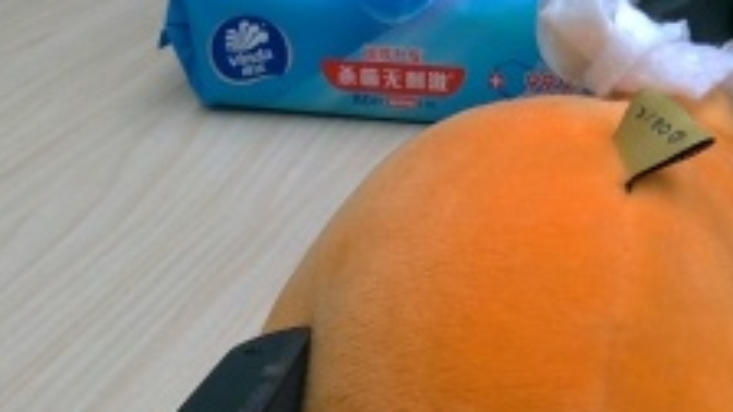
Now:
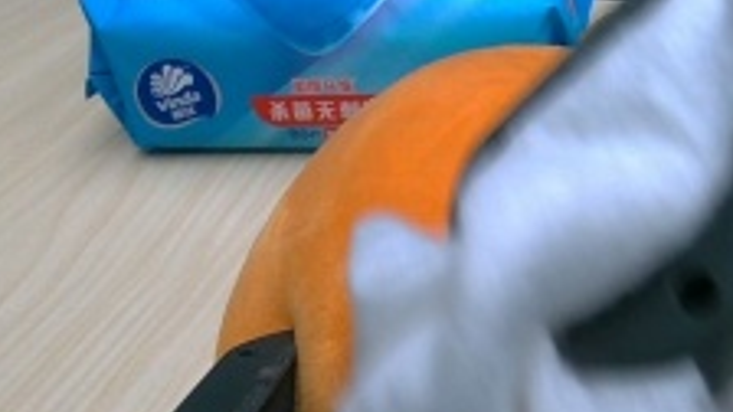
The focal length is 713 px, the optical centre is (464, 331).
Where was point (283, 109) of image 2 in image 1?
[351, 74]
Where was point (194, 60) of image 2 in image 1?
[271, 19]
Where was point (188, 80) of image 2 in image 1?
[263, 37]
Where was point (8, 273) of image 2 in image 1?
[74, 205]
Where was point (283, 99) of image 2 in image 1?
[352, 64]
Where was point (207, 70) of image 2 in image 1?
[283, 29]
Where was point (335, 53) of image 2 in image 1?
[409, 24]
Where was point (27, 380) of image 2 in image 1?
[98, 303]
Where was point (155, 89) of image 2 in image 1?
[229, 44]
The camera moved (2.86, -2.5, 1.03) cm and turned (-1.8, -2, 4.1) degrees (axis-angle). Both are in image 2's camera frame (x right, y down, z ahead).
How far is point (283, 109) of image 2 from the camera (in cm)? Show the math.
Same point in image 1: (351, 74)
Lens distortion: small
Corrected for the turn = (351, 74) rotated by (1.8, 2, -4.1) degrees = (356, 58)
Shift in x = 356 - 283 = 73 px
Pixels from centre = 356 - 464 = -108 px
Depth = (focal length * move right - pixels from centre * move ahead) / shift = (713 * 2.86 - (-108) * 1.03) / 73 = (2039.18 - (-111.24)) / 73 = 2150.42 / 73 = 29.5 cm
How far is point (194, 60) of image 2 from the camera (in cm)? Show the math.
Same point in image 1: (271, 19)
Lens distortion: small
Corrected for the turn = (271, 19) rotated by (1.8, 2, -4.1) degrees = (272, 9)
Shift in x = 272 - 194 = 78 px
Pixels from centre = 272 - 464 = -192 px
Depth = (focal length * move right - pixels from centre * move ahead) / shift = (713 * 2.86 - (-192) * 1.03) / 78 = (2039.18 - (-197.76)) / 78 = 2236.94 / 78 = 28.7 cm
